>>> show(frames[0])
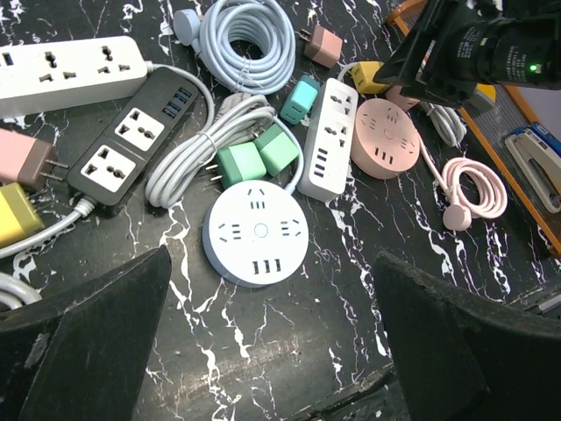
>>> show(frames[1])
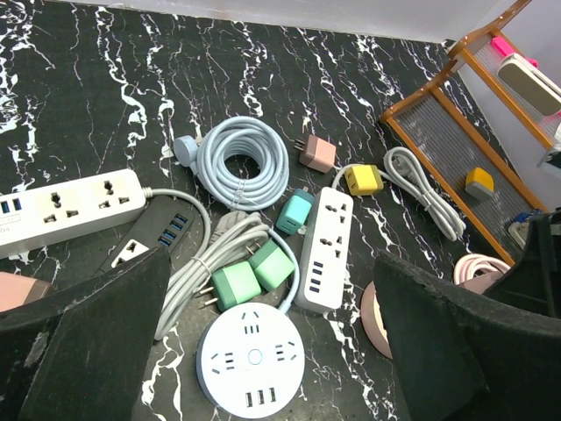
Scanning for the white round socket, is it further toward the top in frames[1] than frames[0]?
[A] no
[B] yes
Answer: [A]
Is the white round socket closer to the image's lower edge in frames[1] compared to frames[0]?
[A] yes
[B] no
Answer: [A]
